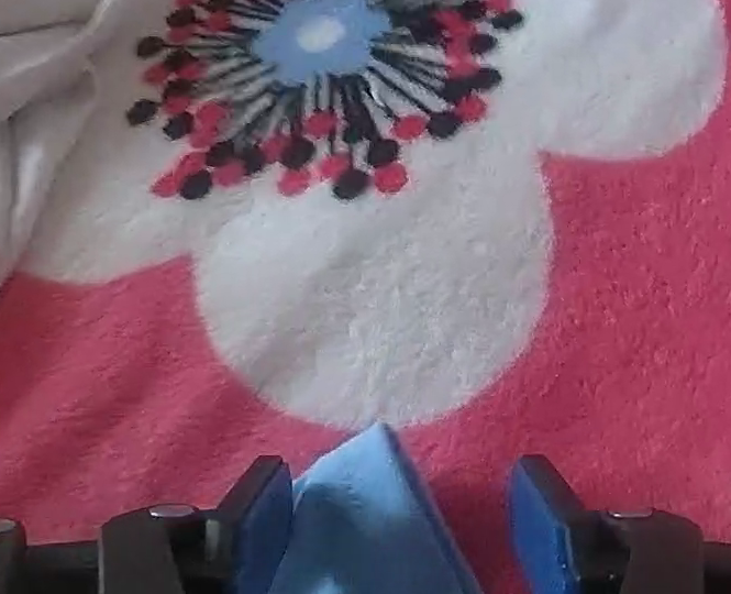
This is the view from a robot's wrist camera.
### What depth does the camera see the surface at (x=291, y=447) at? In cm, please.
17.9 cm.

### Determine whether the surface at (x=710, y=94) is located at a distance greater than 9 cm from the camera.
Yep.

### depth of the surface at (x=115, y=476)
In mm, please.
180 mm.

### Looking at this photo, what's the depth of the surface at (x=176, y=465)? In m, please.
0.180 m.

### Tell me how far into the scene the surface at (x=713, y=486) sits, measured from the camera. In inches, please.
6.4 in.

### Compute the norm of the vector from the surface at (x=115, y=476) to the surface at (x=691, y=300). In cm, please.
14.1 cm.

